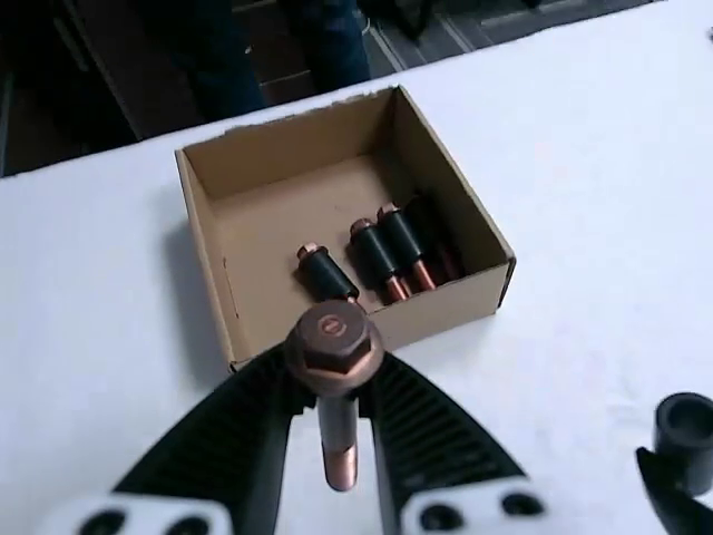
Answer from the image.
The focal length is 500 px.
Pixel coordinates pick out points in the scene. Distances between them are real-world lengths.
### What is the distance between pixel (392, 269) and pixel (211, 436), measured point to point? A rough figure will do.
0.21m

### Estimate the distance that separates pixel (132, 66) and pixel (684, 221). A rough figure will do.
1.01m

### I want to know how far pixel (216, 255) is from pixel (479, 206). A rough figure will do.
0.16m

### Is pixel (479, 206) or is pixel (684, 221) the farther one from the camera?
Pixel (684, 221)

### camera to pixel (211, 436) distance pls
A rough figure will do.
0.09m

